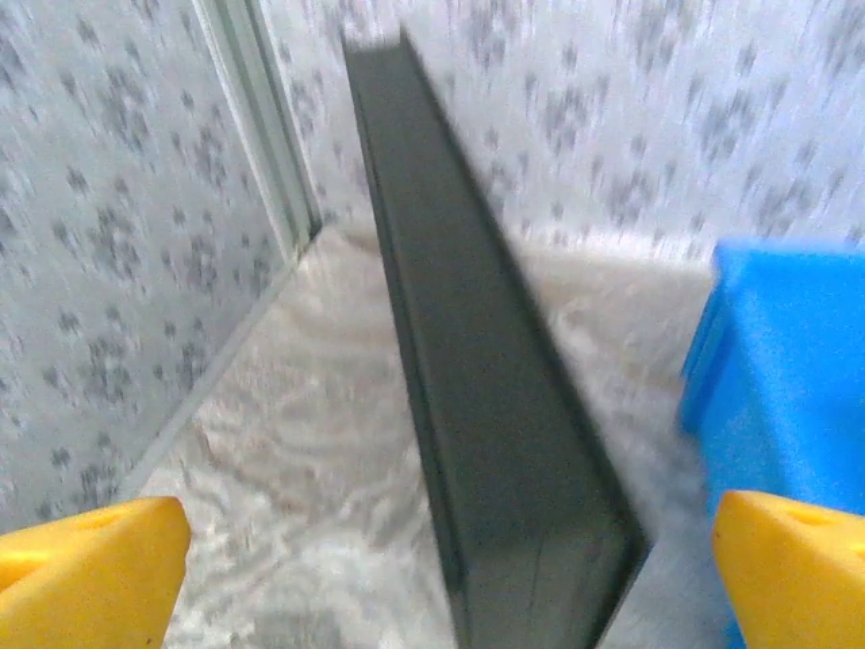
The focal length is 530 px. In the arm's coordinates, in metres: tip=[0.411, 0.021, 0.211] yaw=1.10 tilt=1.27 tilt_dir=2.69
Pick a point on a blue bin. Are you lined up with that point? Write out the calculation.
Blue bin: pixel (773, 399)
Spot straight below the gripper: (452, 571)
Gap right in the image ≈ 0.124 m
Gap up in the image ≈ 0.088 m
Image right, in the arm's axes = (cos(yaw), sin(yaw)) = (cos(1.10), sin(1.10)) = (0.454, 0.891)
Image up, in the arm's axes = (-sin(yaw), cos(yaw)) = (-0.891, 0.454)
Move = gap right * image right + gap up * image up = 0.124 * (0.454, 0.891) + 0.088 * (-0.891, 0.454) = (-0.022, 0.150) m
Goal = tip + move = (0.411, 0.021) + (-0.022, 0.150) = (0.389, 0.171) m
Distance to move = sqrt((-0.022)^2 + 0.150^2) = 0.152 m
Lined up (within 0.02 m)? 0.152 >= 0.02, so no
